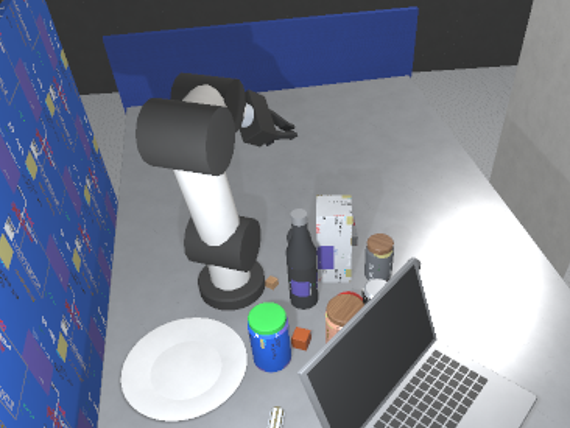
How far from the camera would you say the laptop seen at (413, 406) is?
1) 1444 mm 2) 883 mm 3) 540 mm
2)
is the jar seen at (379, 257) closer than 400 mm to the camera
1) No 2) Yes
1)
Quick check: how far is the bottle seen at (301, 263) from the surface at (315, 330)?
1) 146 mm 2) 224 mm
1)
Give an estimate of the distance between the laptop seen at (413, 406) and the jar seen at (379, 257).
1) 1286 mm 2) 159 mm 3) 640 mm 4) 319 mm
4)
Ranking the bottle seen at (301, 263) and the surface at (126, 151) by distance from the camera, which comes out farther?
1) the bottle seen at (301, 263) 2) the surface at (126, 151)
2)
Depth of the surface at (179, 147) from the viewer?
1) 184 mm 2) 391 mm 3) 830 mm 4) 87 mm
3)
